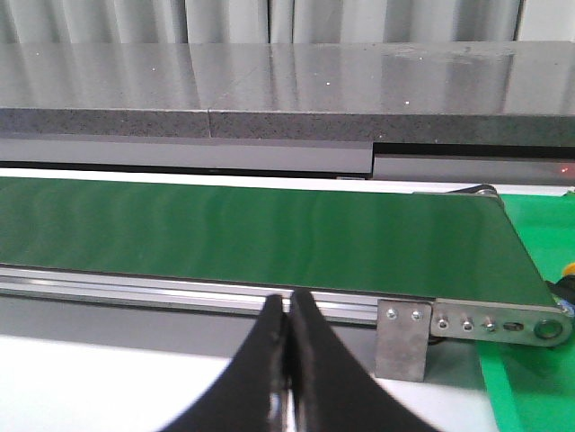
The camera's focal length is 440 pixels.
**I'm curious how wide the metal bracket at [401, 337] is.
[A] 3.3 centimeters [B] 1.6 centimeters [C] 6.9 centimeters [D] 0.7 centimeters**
A

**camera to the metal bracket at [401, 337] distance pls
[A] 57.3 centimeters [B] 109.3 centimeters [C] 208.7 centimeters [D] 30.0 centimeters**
D

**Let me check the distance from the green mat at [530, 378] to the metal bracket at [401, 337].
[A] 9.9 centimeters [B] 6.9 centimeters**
A

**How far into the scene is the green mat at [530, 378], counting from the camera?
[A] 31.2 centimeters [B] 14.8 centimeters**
A

